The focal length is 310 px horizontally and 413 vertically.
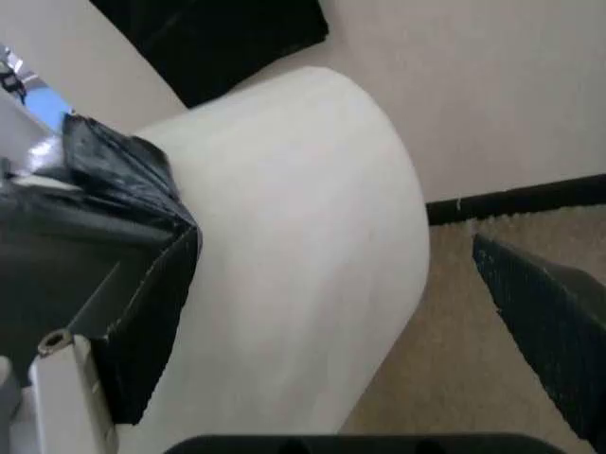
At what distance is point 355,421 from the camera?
59.8 cm

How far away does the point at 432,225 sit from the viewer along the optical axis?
681 millimetres

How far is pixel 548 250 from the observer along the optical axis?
1.765 ft

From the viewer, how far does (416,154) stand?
0.574m
